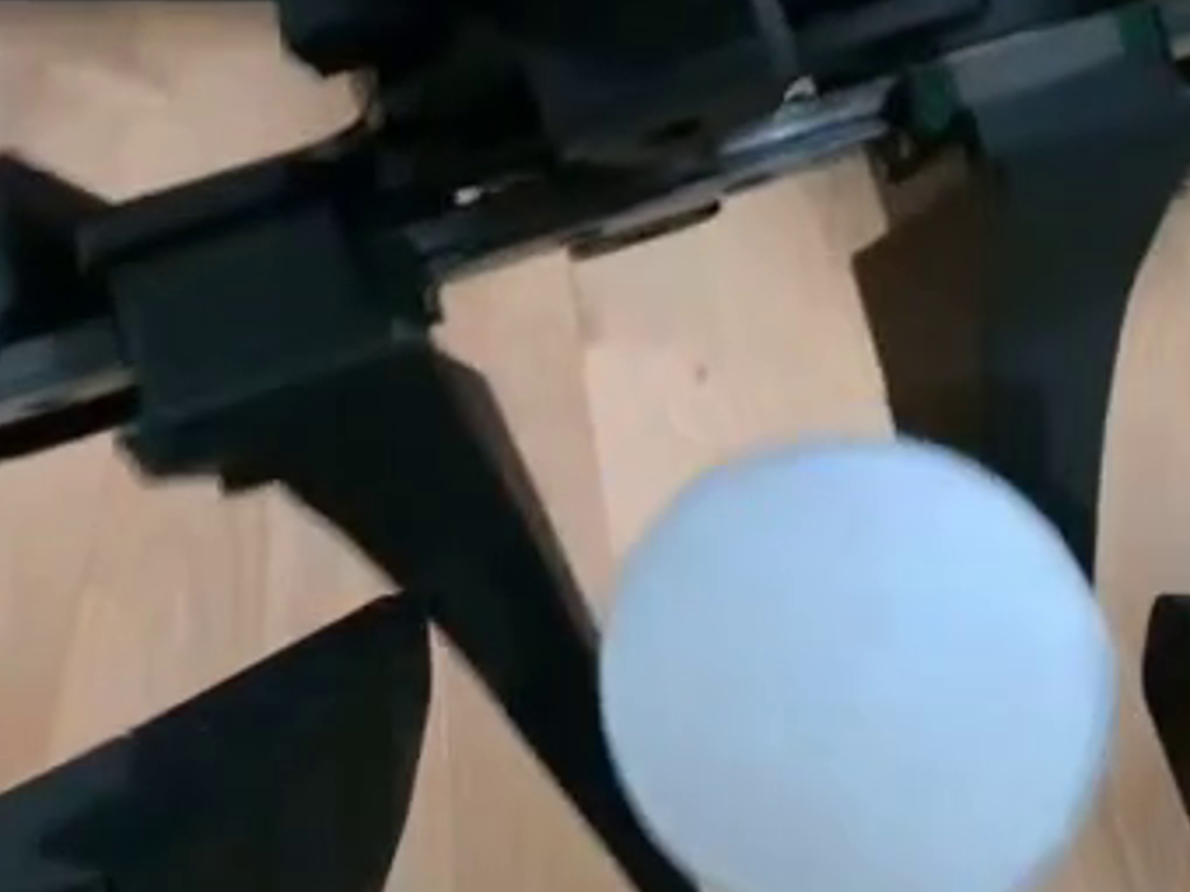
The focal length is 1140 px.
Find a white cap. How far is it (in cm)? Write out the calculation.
Pixel: (855, 634)
Edges: (603, 689), (1114, 689)
Span in pixels = 1114 - 603 = 511 px
Actual span ≈ 4.4 cm
Depth = focal length × actual span / span in pixels = 1140 × 4.4 / 511 = 9.8 cm
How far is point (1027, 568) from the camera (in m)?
0.102
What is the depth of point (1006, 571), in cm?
10.2
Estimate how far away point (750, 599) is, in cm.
10.3
